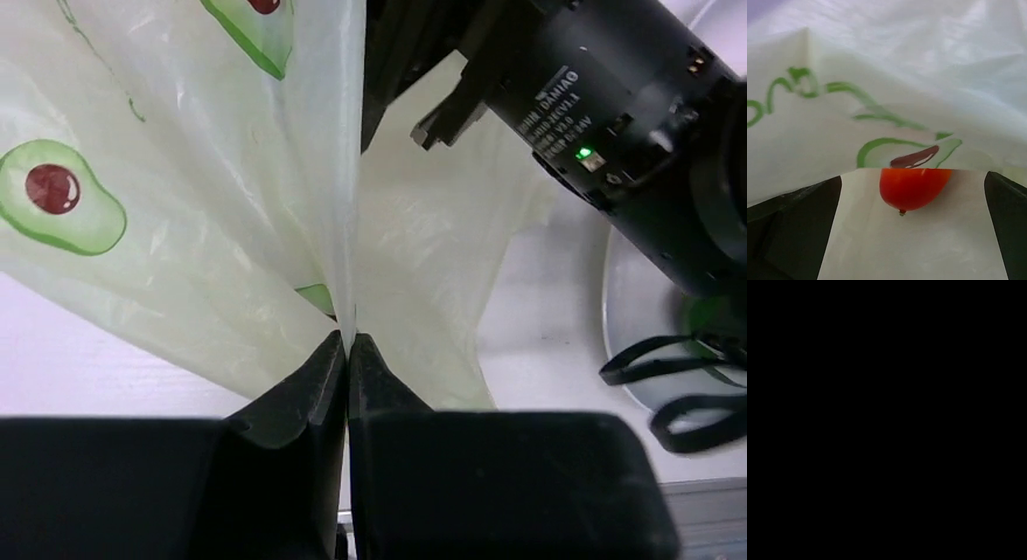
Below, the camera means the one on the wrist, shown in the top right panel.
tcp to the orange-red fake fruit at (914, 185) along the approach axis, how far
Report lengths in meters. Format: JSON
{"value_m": 0.016}

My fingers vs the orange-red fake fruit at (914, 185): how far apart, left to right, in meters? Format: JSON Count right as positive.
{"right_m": 0.002}

